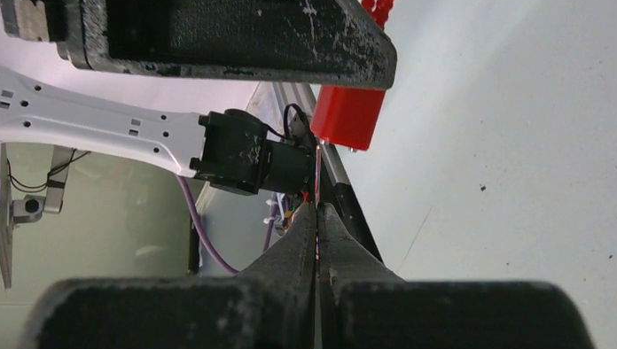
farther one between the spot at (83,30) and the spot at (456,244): the spot at (456,244)
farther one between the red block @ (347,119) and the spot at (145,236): the spot at (145,236)
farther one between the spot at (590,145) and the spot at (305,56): the spot at (590,145)
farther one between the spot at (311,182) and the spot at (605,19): the spot at (311,182)
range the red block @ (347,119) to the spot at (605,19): 0.21 m
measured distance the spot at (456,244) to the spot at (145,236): 2.04 m
